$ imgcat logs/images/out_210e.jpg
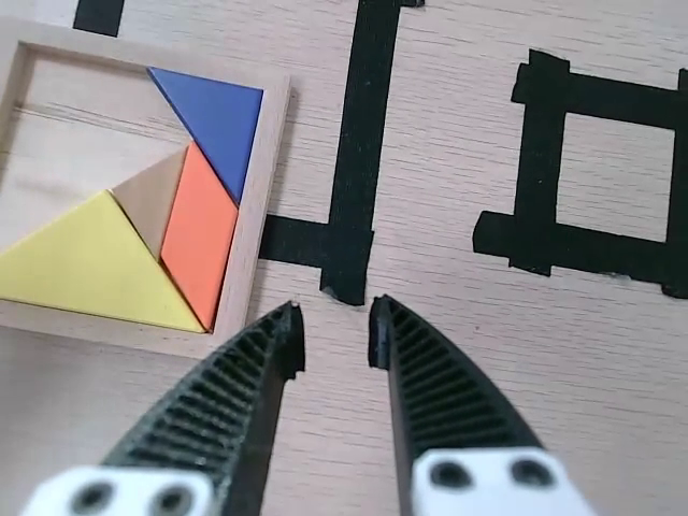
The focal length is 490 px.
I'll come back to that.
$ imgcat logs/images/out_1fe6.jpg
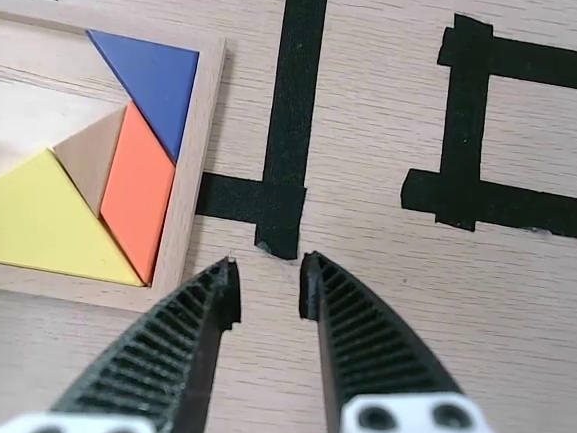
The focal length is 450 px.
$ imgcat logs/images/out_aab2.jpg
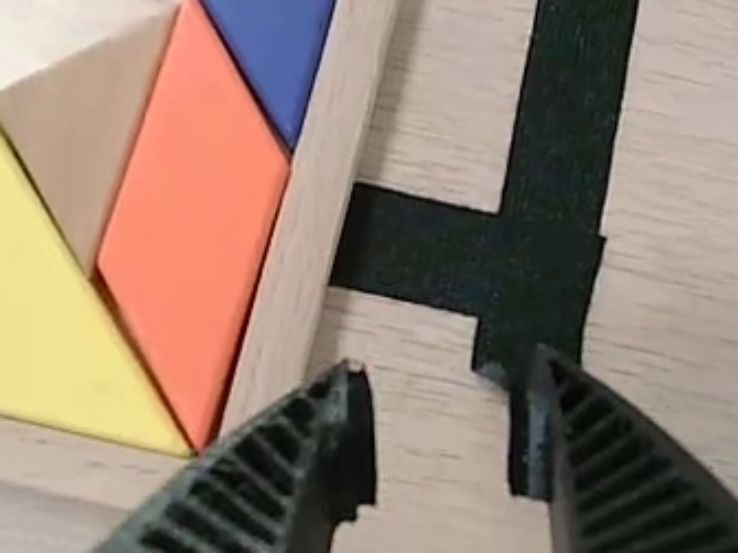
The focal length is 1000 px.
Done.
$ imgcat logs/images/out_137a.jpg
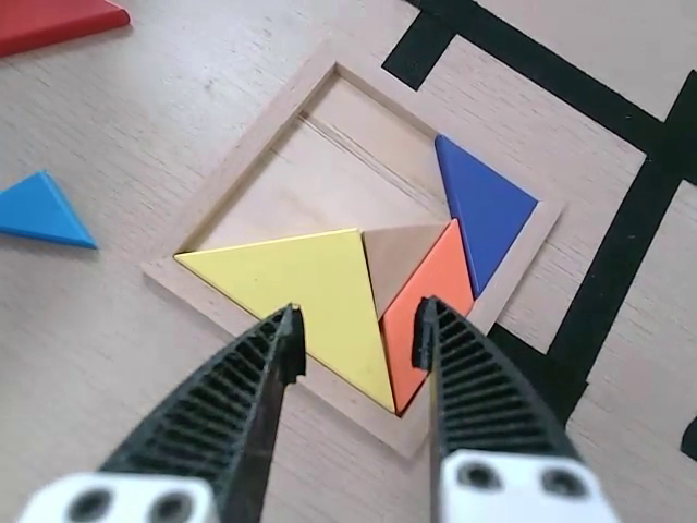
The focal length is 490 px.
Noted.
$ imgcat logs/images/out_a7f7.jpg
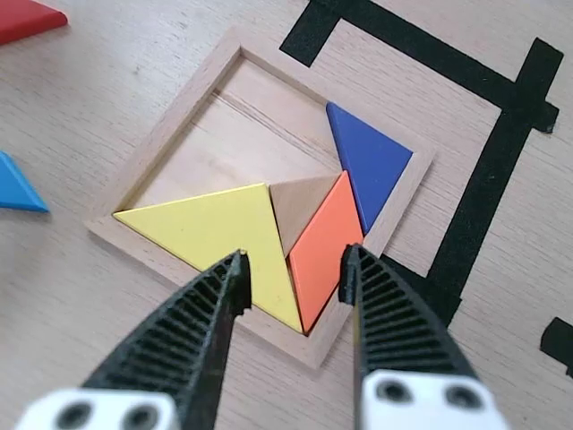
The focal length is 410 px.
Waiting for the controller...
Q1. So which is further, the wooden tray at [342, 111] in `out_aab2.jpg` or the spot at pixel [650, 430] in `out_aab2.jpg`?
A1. Out of the wooden tray at [342, 111] in `out_aab2.jpg` and the spot at pixel [650, 430] in `out_aab2.jpg`, the one further from the camera is the wooden tray at [342, 111] in `out_aab2.jpg`.

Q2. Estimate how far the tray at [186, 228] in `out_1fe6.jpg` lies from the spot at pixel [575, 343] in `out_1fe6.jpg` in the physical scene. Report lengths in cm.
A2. From the spot at pixel [575, 343] in `out_1fe6.jpg` to the tray at [186, 228] in `out_1fe6.jpg` it is 17.8 cm.

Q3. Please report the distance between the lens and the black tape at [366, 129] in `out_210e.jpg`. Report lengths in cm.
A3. The depth at the black tape at [366, 129] in `out_210e.jpg` is 21.1 cm.

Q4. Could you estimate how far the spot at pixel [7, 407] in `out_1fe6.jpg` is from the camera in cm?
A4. The distance between the lens and the spot at pixel [7, 407] in `out_1fe6.jpg` is 18.1 cm.

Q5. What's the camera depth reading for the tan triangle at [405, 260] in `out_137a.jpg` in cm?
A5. Relative to the camera, the tan triangle at [405, 260] in `out_137a.jpg` sits at a depth of 18.8 cm.

